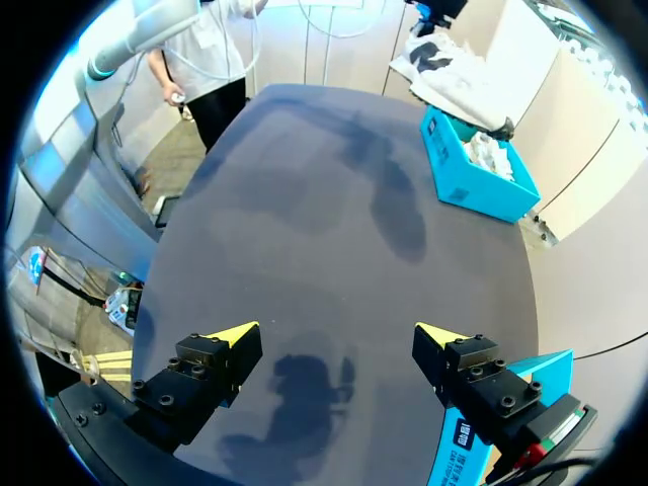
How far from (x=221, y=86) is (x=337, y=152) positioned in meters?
0.817

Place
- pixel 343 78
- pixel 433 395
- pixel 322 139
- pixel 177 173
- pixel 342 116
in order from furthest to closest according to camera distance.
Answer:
pixel 343 78 → pixel 177 173 → pixel 342 116 → pixel 322 139 → pixel 433 395

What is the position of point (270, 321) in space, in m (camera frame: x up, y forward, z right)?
(-0.121, 0.331, -0.112)

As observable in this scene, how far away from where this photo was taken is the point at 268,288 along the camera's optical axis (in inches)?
13.98

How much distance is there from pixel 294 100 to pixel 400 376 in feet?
2.896

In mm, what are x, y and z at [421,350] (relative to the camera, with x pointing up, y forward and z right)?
(-54, 98, 45)

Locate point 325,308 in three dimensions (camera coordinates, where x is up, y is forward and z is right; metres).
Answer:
(-0.100, 0.351, -0.021)

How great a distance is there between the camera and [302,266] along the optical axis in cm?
37.8

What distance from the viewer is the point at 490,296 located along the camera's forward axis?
390mm

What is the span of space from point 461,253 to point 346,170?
1.095 feet

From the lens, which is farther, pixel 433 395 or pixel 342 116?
pixel 342 116

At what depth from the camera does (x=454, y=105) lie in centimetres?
18.4

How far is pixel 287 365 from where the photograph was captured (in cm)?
30.3

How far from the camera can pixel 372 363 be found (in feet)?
1.039

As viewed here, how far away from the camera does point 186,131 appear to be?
5.488 feet

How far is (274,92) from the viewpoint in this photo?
671 millimetres

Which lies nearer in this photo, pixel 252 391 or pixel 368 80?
pixel 252 391

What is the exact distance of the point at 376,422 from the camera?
0.270 metres

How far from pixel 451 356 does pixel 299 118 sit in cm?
70.9

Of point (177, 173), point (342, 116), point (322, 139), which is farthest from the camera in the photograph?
point (177, 173)

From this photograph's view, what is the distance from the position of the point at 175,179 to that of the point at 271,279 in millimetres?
1758

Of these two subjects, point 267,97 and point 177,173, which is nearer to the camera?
point 267,97

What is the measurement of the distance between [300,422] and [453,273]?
41.0 centimetres
